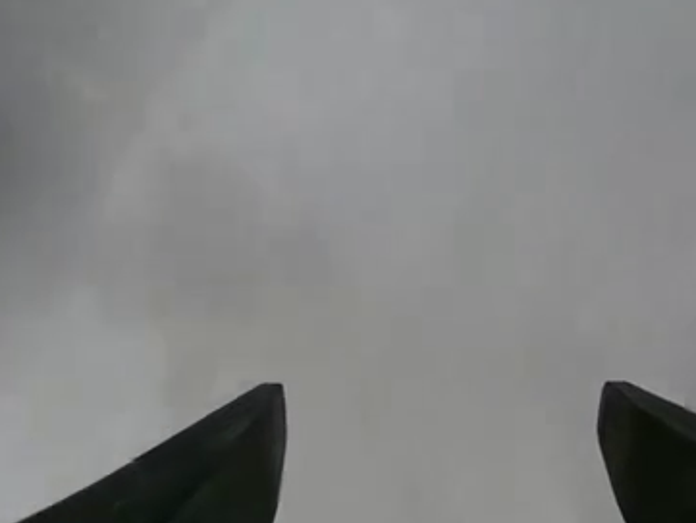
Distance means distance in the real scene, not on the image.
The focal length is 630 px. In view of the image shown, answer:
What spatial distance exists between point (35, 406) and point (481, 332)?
16.4 cm

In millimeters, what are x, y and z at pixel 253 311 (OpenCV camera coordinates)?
(-34, 19, 231)

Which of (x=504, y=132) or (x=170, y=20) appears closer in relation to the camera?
(x=170, y=20)

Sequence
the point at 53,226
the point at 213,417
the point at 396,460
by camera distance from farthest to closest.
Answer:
1. the point at 396,460
2. the point at 53,226
3. the point at 213,417

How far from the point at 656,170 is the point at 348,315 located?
0.151m

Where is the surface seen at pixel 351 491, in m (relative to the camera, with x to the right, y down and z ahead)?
(0.002, 0.089, 0.237)

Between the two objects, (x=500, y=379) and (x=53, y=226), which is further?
(x=500, y=379)

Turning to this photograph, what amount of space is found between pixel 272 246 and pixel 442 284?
0.069 m

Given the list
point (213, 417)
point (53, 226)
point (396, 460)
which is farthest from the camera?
point (396, 460)

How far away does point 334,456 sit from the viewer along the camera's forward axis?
0.235 metres

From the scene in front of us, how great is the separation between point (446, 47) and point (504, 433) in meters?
0.156

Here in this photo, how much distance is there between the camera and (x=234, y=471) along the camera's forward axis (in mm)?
76

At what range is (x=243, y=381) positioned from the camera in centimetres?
22.8

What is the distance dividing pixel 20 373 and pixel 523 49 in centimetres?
22.1

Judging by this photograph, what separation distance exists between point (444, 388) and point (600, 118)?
0.132 meters

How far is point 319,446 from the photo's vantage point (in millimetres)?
234

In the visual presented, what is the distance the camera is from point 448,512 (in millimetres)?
245

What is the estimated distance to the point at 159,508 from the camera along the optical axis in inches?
2.45

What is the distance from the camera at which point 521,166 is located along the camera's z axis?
25.6 cm

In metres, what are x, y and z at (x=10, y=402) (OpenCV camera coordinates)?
(-0.111, 0.047, 0.212)

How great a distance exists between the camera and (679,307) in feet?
0.875

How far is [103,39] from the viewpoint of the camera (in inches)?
8.52

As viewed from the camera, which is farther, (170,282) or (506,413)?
(506,413)
